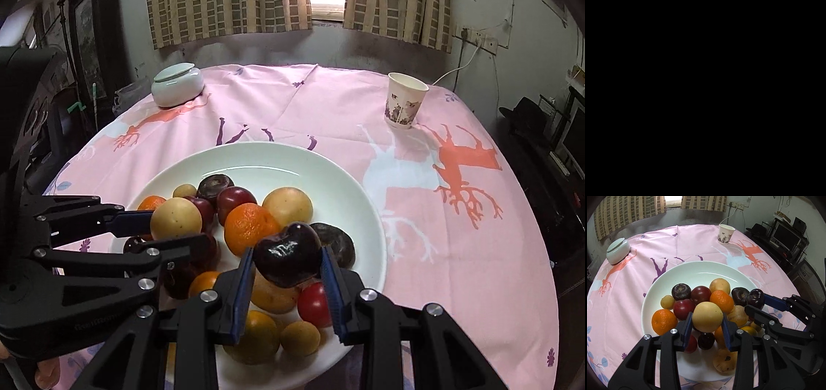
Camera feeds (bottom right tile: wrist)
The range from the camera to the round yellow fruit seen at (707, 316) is 9.6 cm.
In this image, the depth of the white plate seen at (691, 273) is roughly 22.0 cm.
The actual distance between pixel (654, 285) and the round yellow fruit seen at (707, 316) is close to 13.7 cm.
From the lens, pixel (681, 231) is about 41.1 cm away.
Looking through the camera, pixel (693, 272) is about 22.2 cm away.
